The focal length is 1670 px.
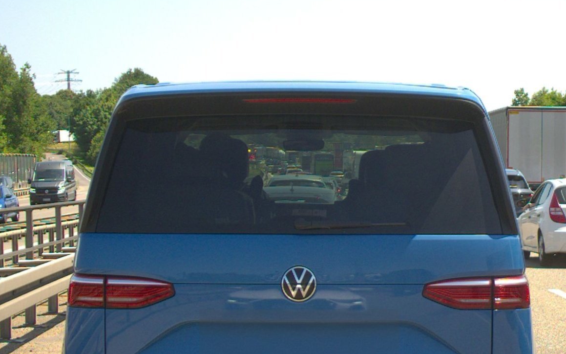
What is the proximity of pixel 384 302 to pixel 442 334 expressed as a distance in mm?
246

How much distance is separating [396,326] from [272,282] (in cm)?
48

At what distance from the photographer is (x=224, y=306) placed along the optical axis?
615cm

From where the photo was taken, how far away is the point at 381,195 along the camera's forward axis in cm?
622

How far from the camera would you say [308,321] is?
6143 millimetres

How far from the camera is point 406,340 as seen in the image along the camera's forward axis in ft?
20.3

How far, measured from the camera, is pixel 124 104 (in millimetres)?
6119

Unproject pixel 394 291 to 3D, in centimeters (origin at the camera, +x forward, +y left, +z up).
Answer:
(613, -41, -42)

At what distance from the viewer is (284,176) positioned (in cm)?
612

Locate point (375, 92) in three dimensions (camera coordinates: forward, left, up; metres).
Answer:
(6.74, -0.37, 0.34)

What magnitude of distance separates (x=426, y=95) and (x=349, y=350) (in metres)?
1.03

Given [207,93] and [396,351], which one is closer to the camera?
[396,351]

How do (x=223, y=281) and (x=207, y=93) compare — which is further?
(x=207, y=93)

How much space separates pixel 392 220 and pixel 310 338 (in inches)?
21.7

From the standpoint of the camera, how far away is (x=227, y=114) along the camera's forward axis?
6.23 meters

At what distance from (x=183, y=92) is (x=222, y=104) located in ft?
2.36

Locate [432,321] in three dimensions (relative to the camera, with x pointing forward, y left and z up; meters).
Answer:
(6.10, -0.55, -0.52)

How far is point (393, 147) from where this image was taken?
617 centimetres

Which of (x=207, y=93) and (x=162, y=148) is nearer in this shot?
(x=162, y=148)

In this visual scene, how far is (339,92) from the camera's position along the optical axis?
21.0 feet

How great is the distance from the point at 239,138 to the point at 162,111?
30 centimetres
